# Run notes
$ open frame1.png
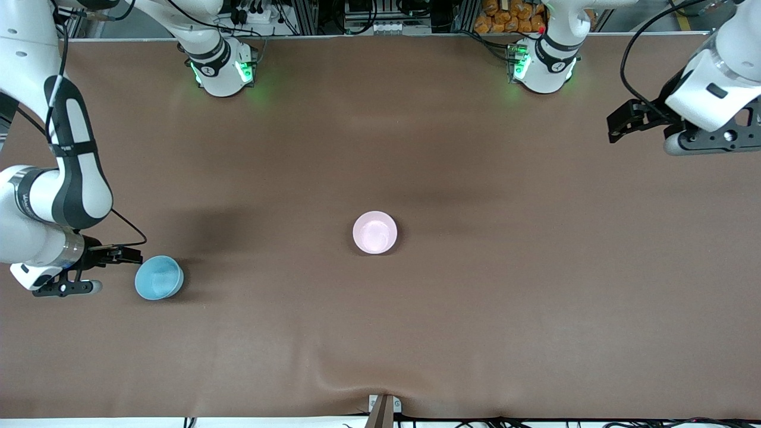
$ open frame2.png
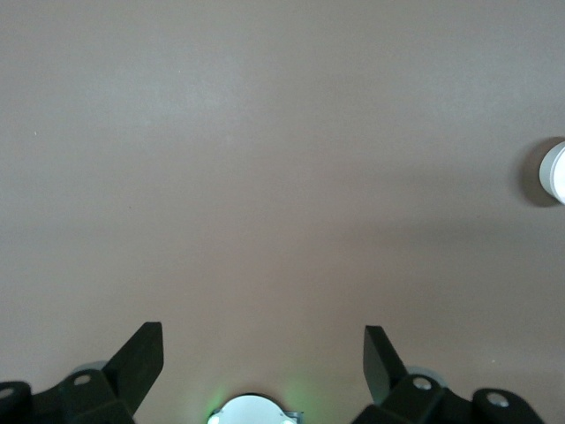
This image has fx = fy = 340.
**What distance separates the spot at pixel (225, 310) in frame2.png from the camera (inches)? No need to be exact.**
26 in.

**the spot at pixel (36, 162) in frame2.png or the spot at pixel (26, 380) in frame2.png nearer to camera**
The spot at pixel (36, 162) in frame2.png.

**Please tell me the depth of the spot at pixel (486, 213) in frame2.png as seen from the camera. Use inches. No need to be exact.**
24 in.

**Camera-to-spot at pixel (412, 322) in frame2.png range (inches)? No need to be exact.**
26 in.

